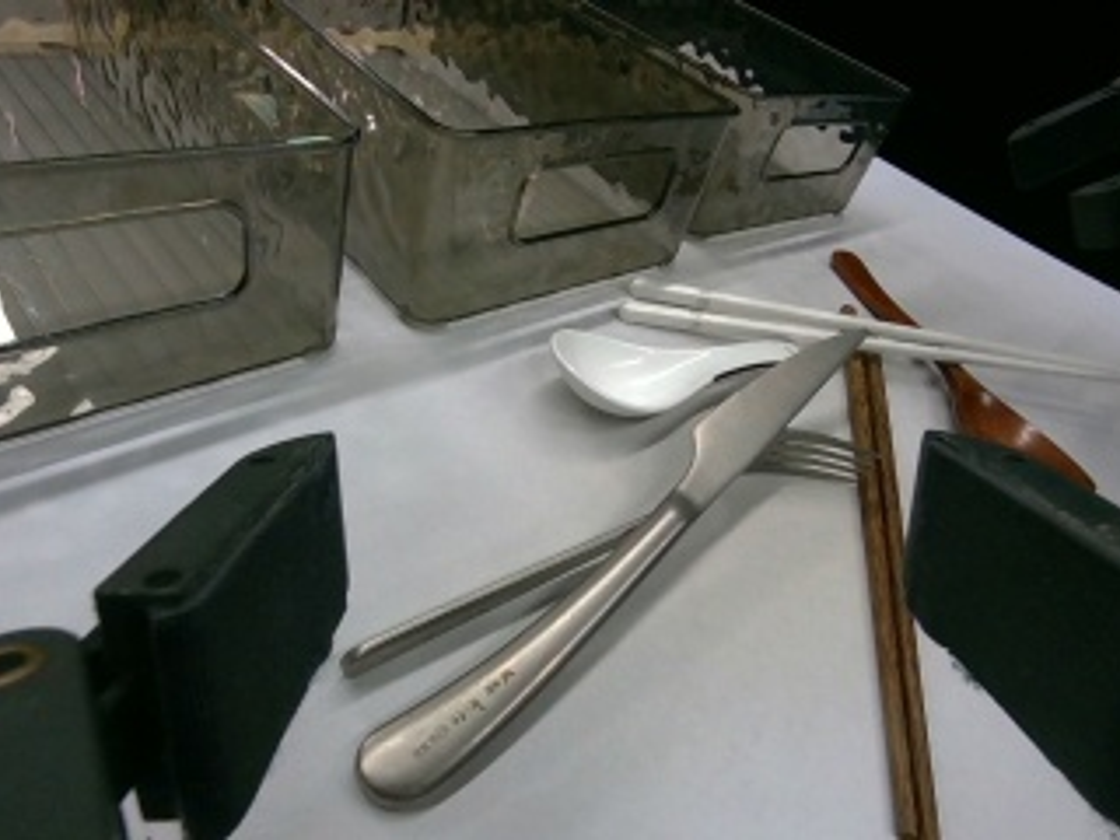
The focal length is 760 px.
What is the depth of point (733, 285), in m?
0.370
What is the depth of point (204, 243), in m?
0.282
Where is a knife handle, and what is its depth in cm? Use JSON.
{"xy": [428, 747], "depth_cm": 16.9}
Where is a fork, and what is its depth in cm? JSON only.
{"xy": [806, 453], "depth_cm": 28.3}
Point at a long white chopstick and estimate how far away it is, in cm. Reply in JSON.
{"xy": [645, 313], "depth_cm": 32.0}
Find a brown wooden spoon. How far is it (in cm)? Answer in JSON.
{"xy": [985, 418], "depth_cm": 31.2}
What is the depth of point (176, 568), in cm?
6.1
